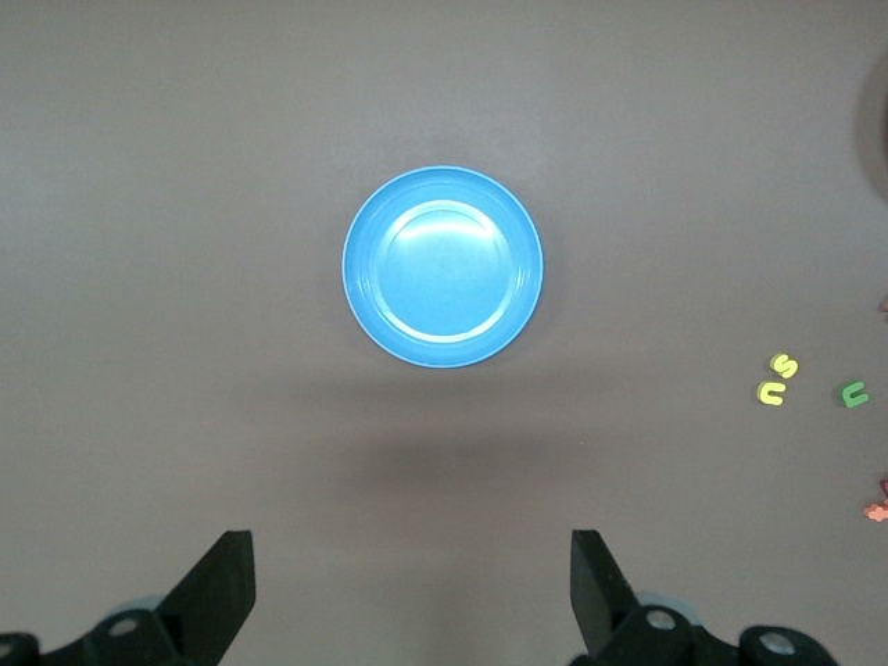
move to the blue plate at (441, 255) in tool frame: Right: 0.3 centimetres, up: 11.2 centimetres and forward: 39.0 centimetres
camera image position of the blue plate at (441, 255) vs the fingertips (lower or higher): Higher
